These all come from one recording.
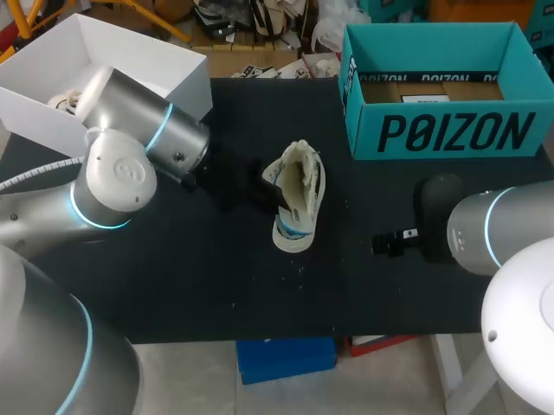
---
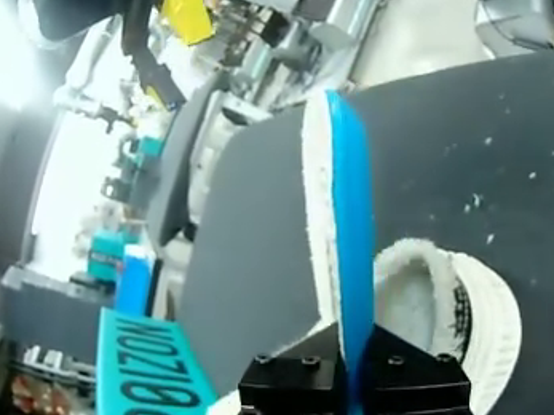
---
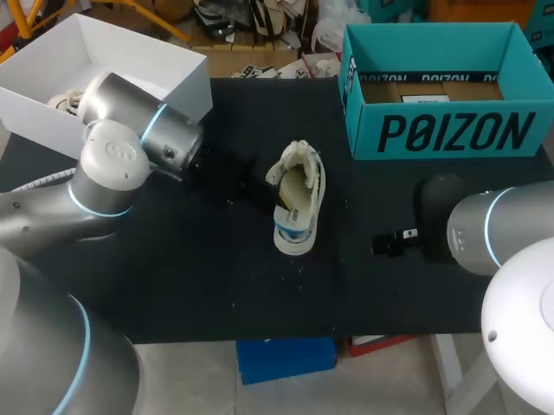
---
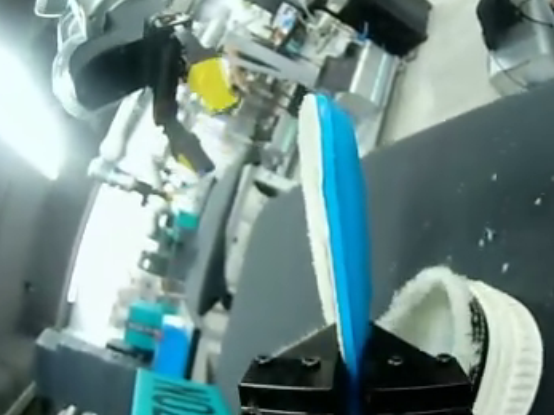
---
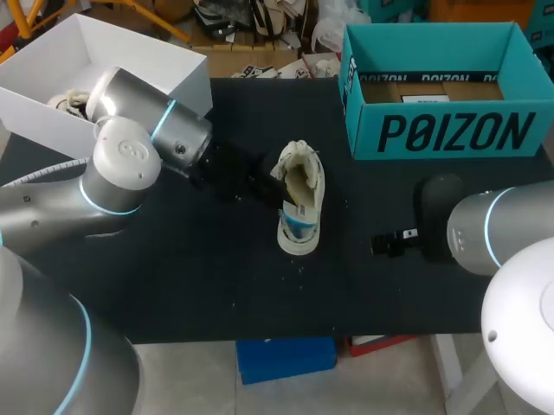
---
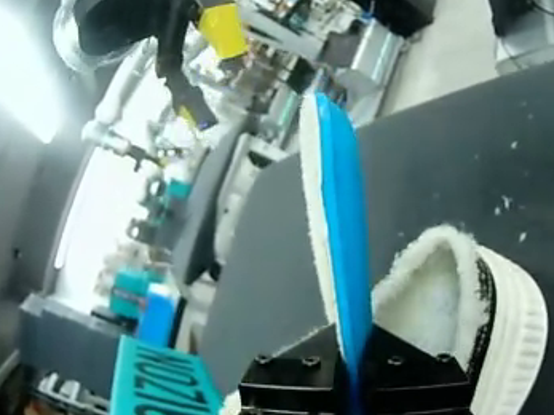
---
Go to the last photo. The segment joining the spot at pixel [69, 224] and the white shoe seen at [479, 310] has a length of 5.96 meters.
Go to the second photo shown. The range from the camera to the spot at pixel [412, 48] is 1.41 meters.
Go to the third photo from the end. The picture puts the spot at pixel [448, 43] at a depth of 1.57 meters.
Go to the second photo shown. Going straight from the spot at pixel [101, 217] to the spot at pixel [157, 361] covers 5.41 meters.
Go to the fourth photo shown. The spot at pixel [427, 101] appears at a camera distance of 1.57 meters.
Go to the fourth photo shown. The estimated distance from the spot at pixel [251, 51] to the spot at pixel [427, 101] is 1.17 meters.
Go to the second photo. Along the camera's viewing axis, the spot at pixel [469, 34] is 1.11 meters out.
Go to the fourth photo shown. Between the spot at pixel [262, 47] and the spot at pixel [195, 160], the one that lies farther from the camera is the spot at pixel [262, 47].
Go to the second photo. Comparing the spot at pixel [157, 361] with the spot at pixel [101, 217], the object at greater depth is the spot at pixel [101, 217].
